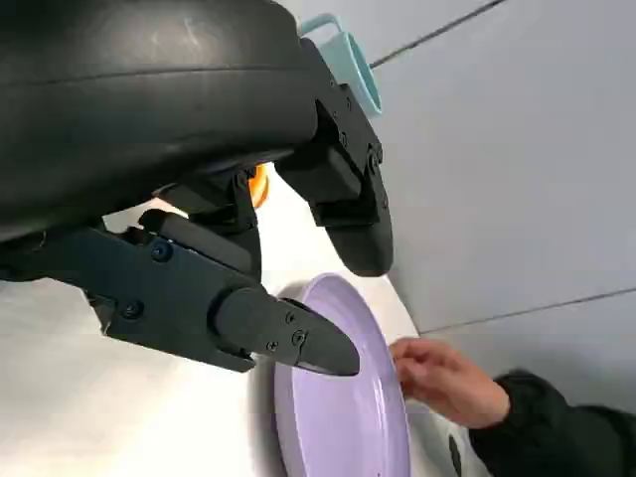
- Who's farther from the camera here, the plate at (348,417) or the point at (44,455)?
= plate at (348,417)
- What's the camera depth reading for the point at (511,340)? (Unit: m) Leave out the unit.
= 0.527
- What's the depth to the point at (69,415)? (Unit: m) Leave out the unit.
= 0.135
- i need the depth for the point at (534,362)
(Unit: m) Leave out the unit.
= 0.522
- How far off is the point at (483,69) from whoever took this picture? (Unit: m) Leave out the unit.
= 0.462
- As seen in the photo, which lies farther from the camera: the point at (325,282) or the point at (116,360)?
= point at (325,282)
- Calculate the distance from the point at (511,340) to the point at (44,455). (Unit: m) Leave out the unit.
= 0.533
